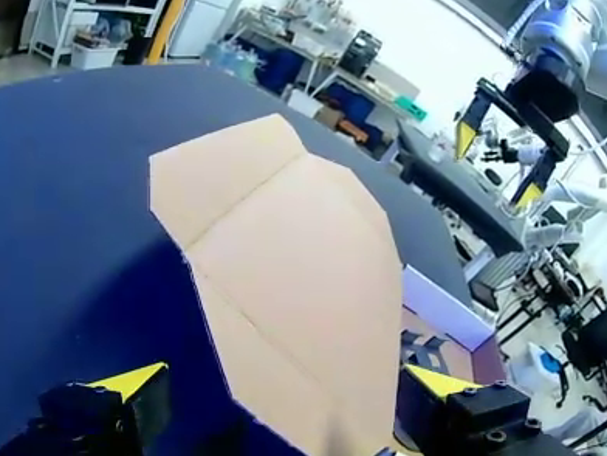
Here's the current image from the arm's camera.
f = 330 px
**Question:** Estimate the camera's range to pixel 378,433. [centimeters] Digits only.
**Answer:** 13.0

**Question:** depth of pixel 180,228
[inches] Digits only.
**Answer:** 4.7

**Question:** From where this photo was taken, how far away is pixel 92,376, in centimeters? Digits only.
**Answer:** 12.3

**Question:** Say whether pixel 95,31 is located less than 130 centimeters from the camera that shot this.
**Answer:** No

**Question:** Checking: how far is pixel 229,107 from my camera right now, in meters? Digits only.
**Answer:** 0.513

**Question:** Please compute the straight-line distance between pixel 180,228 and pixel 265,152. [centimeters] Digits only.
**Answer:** 10.4

